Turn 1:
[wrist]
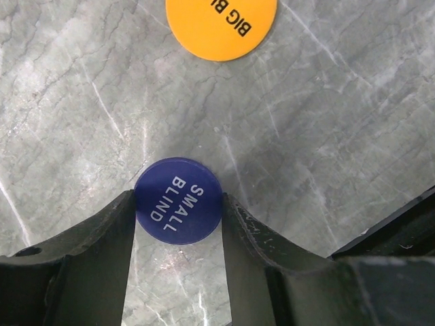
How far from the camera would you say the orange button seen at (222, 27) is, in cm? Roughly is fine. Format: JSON {"result_cm": 13}
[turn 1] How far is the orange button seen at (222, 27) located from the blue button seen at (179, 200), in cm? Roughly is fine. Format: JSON {"result_cm": 8}
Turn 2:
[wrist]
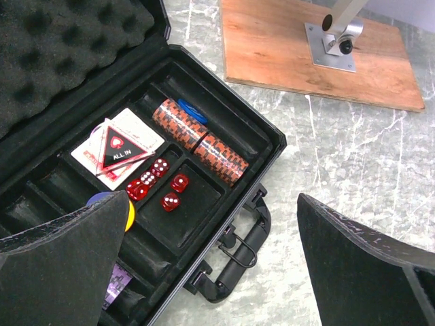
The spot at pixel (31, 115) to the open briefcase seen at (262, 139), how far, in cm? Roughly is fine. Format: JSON {"result_cm": 28}
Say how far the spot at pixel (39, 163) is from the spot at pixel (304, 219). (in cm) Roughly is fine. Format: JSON {"result_cm": 29}
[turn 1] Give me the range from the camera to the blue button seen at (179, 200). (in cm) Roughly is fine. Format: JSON {"result_cm": 14}
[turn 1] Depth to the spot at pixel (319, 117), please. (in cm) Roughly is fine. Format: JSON {"result_cm": 14}
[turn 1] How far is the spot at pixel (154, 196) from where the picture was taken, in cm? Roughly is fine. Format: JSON {"result_cm": 14}
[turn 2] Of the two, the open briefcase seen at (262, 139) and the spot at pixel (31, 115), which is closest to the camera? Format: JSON {"result": "spot at pixel (31, 115)"}
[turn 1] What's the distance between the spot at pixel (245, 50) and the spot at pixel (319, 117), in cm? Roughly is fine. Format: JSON {"result_cm": 5}
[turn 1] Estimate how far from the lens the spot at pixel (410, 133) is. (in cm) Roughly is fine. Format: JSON {"result_cm": 14}
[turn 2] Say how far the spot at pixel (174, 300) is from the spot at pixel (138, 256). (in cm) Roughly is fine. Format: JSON {"result_cm": 7}
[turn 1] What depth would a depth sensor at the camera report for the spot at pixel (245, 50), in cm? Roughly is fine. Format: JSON {"result_cm": 13}
